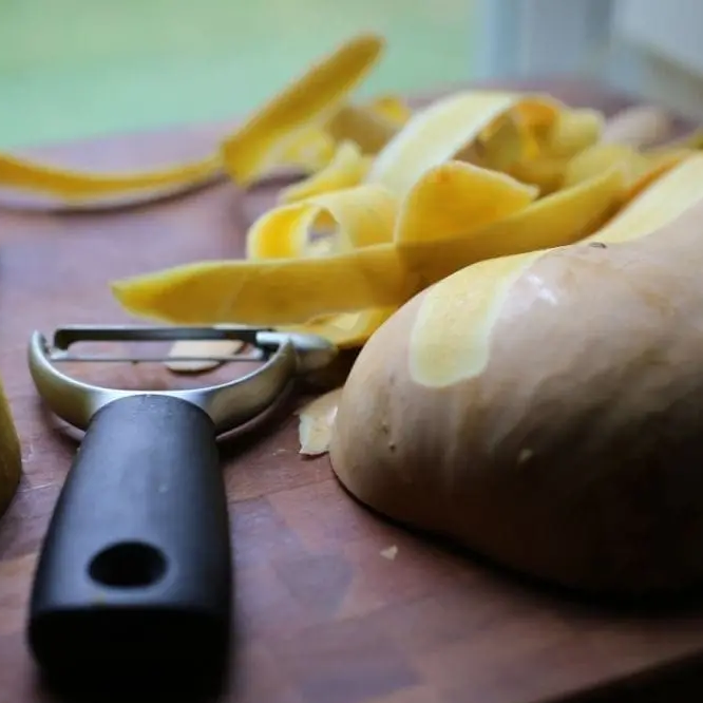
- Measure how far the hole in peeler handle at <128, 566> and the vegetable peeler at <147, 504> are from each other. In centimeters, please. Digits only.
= 1.4
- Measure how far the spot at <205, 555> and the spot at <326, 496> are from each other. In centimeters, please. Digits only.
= 5.8
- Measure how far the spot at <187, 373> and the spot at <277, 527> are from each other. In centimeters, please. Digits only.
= 7.2
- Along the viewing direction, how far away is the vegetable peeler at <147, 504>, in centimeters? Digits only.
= 35.2
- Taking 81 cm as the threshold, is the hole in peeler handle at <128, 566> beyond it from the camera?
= no
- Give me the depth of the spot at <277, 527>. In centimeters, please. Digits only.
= 38.7
